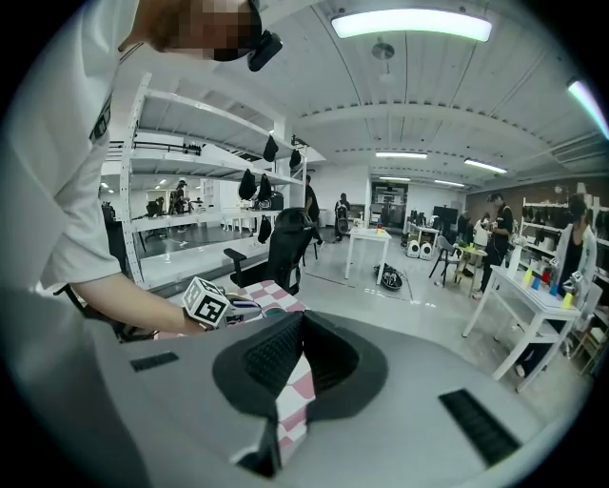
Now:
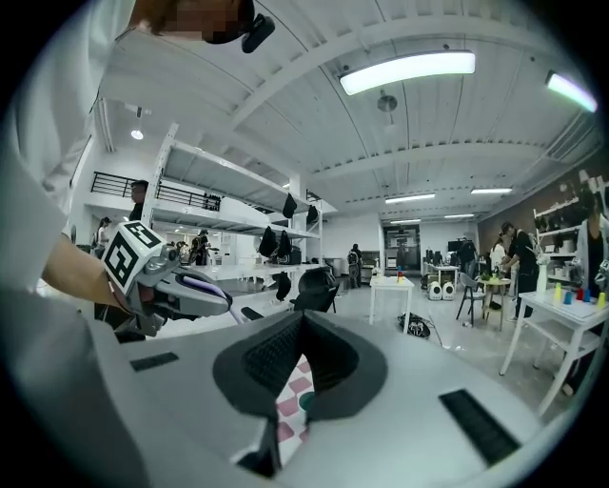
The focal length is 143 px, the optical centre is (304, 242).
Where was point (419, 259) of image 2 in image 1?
[403, 218]
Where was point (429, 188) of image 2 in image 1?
[423, 148]
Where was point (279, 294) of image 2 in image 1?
[260, 238]
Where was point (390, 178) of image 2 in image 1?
[383, 131]
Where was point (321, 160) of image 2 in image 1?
[309, 103]
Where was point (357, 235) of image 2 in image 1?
[344, 186]
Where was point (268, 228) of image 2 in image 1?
[247, 170]
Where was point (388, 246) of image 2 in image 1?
[375, 201]
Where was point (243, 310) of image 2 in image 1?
[225, 251]
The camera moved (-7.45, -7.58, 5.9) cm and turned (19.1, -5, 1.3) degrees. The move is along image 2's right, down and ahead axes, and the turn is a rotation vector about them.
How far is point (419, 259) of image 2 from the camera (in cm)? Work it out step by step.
Match in image 1: (403, 218)
Lens distortion: too large to triangulate
Depth by eye ~ 424.7 cm
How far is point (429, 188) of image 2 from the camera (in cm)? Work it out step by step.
Match in image 1: (423, 148)
Lens distortion: too large to triangulate
Depth by eye ~ 295.6 cm
